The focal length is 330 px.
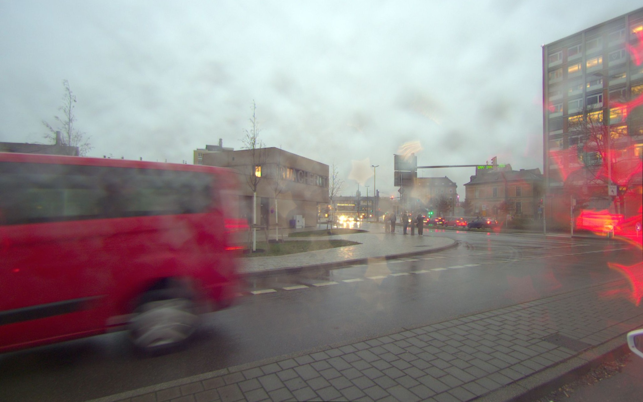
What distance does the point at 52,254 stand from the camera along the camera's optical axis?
2.91 metres

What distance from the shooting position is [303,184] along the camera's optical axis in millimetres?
36879

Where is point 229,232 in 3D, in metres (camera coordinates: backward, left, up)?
(-3.88, 1.11, -0.32)

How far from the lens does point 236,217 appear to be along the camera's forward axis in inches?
155

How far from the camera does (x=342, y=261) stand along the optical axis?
998 centimetres

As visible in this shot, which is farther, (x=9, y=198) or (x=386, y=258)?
(x=386, y=258)

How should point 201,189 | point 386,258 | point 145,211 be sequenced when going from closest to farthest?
point 145,211 → point 201,189 → point 386,258

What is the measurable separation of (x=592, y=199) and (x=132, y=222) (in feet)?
100

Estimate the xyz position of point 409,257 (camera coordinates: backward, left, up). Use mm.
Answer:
(-10811, -2808, -1705)

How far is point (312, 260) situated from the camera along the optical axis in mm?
9683

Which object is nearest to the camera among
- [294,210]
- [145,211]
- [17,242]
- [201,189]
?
[17,242]

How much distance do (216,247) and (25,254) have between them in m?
1.63

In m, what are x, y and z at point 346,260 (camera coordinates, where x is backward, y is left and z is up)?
(-10.02, -0.68, -1.66)

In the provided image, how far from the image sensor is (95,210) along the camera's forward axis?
316 cm

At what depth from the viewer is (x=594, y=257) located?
2445 centimetres

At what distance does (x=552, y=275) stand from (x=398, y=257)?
4319mm

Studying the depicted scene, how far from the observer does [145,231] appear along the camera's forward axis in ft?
11.0

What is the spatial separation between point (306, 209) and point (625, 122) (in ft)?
97.2

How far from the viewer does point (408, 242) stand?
1608 cm

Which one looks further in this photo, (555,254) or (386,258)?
(555,254)

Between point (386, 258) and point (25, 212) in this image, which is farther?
point (386, 258)

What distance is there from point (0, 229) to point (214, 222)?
177 cm

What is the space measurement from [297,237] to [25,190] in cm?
1788
